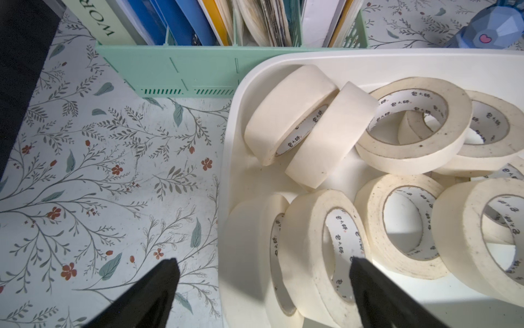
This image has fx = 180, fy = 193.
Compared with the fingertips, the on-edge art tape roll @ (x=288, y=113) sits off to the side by 2.4 centimeters right.
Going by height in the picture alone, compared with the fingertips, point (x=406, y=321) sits lower.
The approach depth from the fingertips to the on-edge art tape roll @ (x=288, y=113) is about 10.4 centimeters.
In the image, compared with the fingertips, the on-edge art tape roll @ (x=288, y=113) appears higher.
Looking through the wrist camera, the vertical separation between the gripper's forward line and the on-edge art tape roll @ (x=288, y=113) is 5.1 centimeters up.
